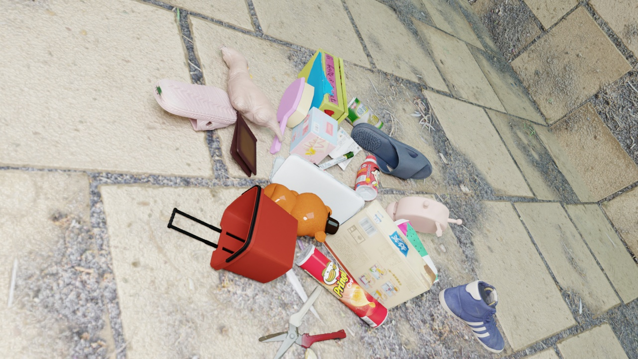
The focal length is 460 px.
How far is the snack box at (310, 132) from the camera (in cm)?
111.5
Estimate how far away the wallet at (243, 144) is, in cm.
98.1
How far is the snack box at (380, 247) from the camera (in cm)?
97.3
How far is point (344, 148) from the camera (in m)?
1.214
